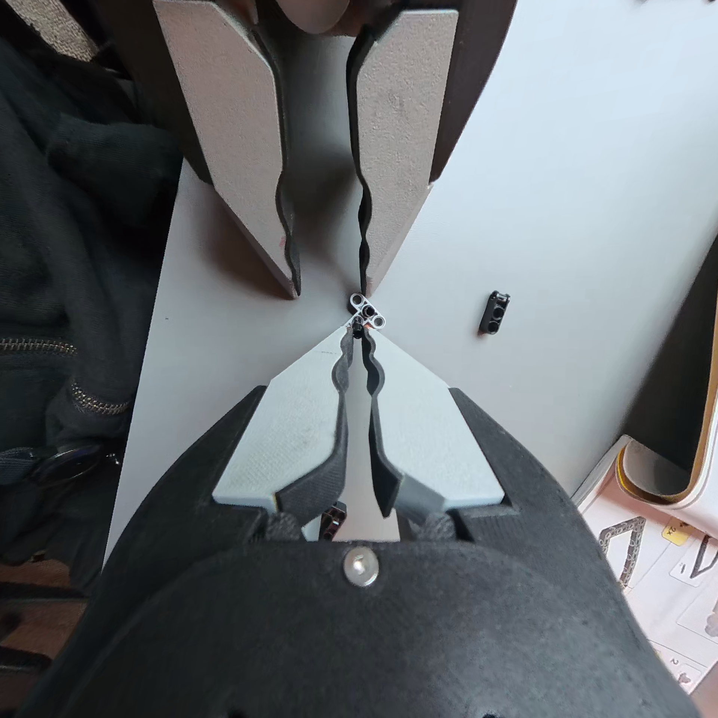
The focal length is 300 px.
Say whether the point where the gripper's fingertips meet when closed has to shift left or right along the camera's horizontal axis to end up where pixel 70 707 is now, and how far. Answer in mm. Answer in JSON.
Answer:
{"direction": "left", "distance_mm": 35}

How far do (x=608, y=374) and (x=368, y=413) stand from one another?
14.8cm

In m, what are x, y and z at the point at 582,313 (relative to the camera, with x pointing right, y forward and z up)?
(0.129, 0.174, 0.026)

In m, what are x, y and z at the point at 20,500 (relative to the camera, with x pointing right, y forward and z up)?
(-0.189, 0.168, -0.079)

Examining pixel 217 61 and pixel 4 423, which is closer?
pixel 217 61

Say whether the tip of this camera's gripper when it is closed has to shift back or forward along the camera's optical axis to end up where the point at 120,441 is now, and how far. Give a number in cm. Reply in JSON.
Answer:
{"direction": "forward", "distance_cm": 2.3}

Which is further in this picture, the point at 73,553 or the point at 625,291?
the point at 73,553

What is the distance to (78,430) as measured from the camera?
15.0 centimetres

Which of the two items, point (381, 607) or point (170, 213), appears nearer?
point (381, 607)

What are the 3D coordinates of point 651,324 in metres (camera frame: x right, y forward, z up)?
(0.173, 0.178, 0.020)

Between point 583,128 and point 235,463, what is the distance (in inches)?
8.58

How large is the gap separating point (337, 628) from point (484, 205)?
17.9cm

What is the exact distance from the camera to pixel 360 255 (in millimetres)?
138

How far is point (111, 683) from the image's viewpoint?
1.51 inches

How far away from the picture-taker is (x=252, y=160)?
94mm

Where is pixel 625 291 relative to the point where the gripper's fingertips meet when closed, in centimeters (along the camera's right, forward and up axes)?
(15.4, 2.0, 2.5)

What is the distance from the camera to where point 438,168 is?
100mm

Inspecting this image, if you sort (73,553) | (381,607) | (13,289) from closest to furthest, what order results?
(381,607), (13,289), (73,553)

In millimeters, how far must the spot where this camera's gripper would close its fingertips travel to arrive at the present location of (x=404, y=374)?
57

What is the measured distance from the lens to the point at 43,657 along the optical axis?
9.93 inches

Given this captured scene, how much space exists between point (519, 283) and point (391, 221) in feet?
0.31

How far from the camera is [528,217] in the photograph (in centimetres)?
16.1

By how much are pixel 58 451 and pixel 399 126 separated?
20.7cm

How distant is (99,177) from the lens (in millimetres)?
123

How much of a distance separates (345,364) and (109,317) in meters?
0.12

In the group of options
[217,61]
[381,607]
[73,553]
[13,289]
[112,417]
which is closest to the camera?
[381,607]

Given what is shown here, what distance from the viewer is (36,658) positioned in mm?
249
